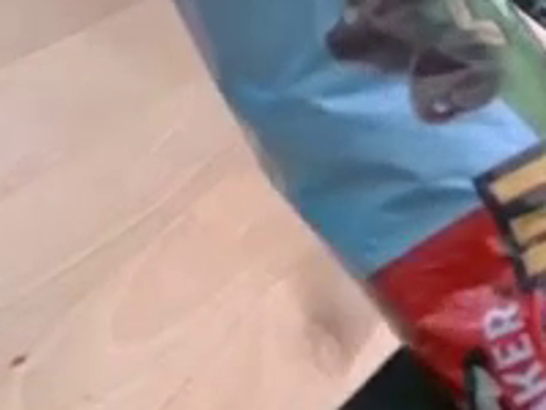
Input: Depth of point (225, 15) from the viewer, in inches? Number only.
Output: 3
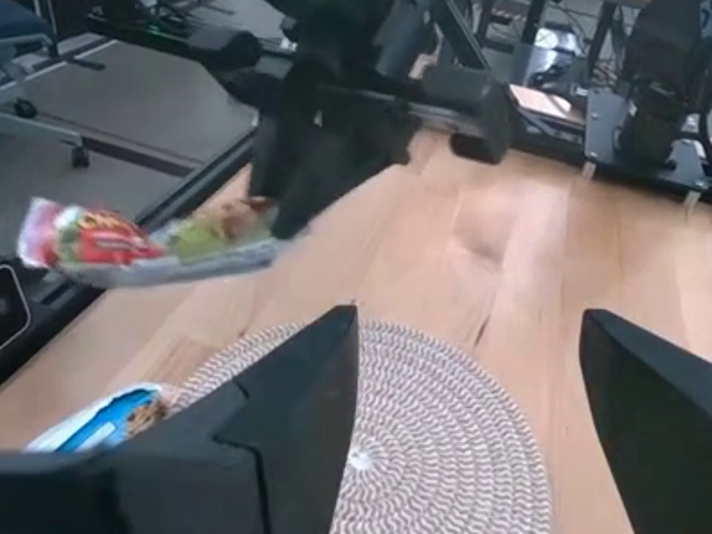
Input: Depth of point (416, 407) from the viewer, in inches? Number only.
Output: 13
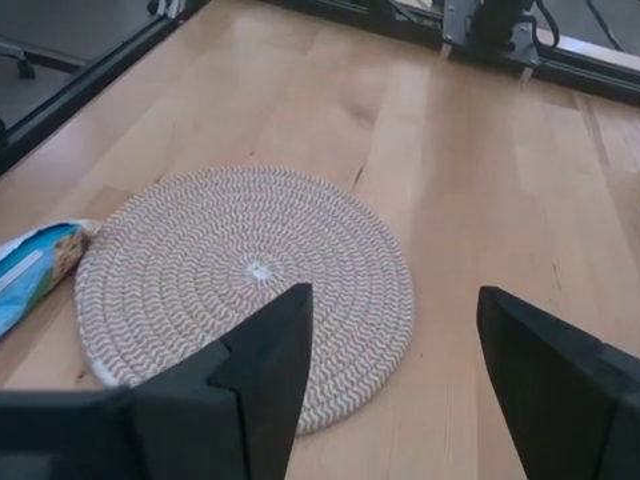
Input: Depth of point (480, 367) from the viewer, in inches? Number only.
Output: 10
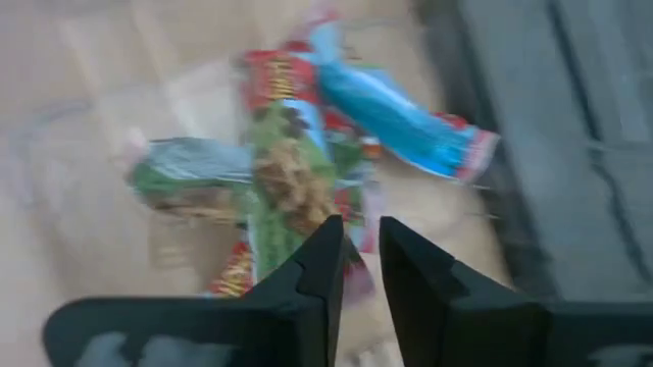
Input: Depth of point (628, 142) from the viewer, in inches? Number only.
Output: 9
